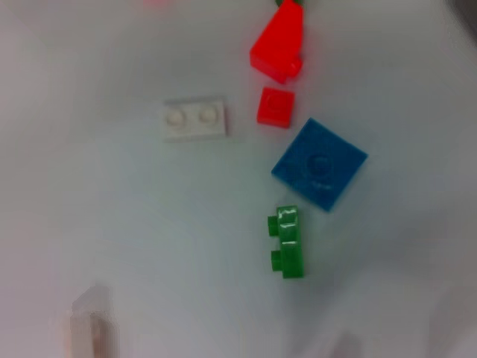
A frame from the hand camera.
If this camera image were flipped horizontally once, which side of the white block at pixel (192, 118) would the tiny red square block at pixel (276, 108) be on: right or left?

left

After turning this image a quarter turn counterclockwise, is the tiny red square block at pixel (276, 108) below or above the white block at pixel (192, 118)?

above

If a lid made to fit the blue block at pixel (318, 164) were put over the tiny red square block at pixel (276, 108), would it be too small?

no

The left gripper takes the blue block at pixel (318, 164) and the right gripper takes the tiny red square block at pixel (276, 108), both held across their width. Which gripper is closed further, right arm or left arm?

right arm

